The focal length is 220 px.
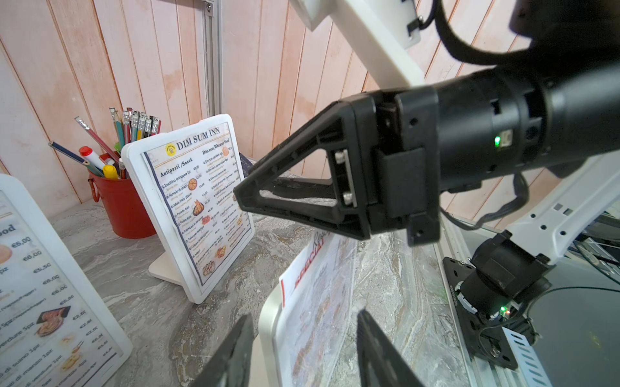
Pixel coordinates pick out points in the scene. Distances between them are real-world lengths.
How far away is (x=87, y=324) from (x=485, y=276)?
0.539 meters

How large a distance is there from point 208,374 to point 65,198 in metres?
0.561

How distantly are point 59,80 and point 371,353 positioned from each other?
576 mm

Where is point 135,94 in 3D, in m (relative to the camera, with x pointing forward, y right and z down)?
(0.489, -0.381, -0.219)

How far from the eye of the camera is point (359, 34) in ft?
0.324

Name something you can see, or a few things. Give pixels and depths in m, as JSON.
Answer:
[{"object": "red pencil cup", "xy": [127, 207], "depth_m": 0.344}]

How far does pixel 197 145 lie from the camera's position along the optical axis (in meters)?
0.284

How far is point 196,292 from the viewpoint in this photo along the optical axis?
0.990 ft

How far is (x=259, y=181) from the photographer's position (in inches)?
5.00

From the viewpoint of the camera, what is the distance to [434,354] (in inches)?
12.75

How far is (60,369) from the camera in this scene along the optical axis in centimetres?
19.2

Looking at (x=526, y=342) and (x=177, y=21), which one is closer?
(x=526, y=342)

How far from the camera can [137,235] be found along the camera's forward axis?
14.90 inches

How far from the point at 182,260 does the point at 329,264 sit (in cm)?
20.1

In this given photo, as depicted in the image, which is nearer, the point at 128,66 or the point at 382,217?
the point at 382,217

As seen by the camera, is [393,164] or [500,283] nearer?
[393,164]

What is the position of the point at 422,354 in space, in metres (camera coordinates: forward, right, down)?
(0.321, 0.175, 0.217)

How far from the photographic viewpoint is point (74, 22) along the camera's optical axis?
0.365 metres
